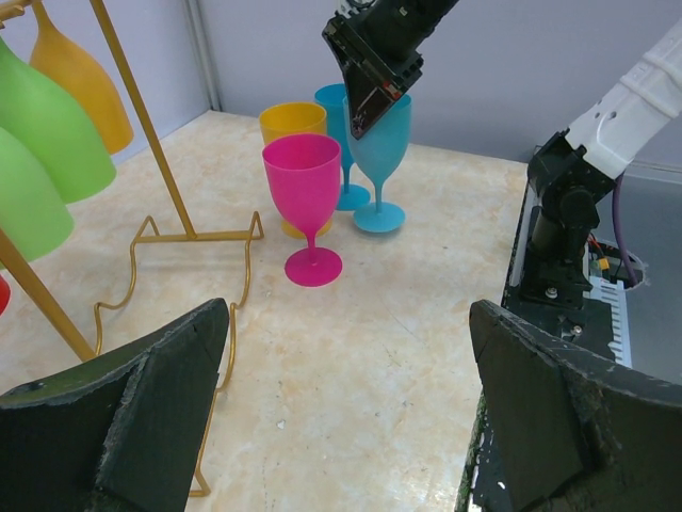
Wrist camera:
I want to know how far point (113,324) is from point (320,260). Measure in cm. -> 25.6
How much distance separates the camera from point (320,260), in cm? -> 54.9
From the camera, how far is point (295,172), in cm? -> 40.5
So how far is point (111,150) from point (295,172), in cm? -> 20.1
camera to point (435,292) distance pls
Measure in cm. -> 50.5
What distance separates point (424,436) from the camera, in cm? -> 37.2
